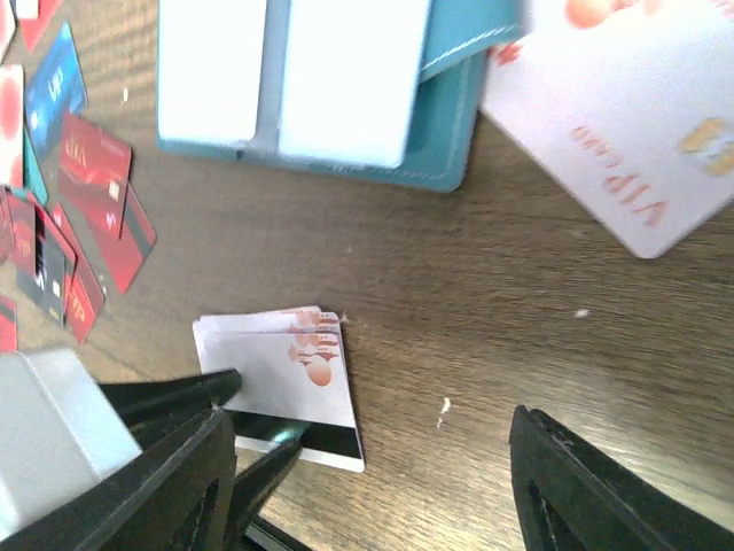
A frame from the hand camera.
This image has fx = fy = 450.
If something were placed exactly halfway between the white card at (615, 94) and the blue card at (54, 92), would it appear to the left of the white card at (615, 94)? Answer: yes
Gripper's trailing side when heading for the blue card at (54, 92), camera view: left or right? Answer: right
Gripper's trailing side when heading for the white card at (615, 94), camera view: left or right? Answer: left
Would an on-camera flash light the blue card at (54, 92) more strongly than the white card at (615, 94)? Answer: no
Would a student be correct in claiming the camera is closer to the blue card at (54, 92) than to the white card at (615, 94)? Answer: no
